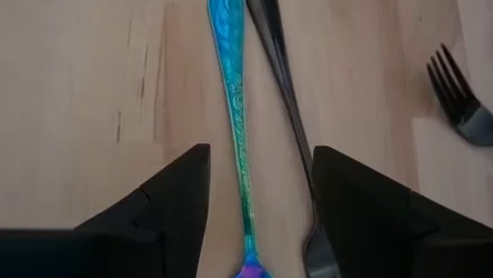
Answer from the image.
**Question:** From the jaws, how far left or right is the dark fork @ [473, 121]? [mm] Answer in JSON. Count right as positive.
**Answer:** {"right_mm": 126}

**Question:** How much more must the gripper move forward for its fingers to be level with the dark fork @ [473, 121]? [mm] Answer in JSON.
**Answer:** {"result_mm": 93}

